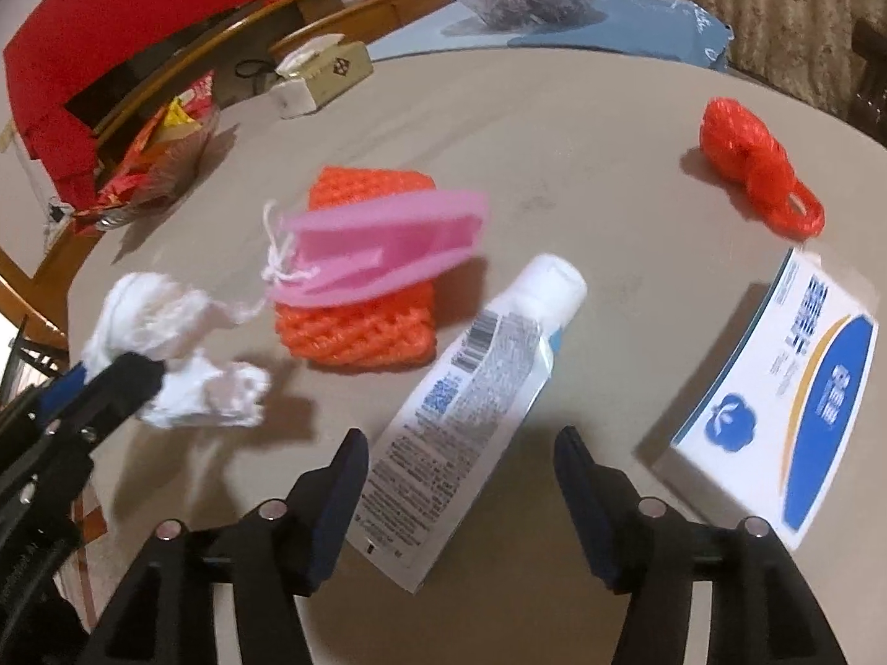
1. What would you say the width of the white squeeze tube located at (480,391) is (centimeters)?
4.2
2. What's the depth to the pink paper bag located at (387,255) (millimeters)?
131
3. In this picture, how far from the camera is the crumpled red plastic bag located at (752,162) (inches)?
5.5
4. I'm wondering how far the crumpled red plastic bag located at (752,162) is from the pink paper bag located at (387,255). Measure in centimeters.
19.0
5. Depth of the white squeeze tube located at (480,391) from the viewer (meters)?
0.141
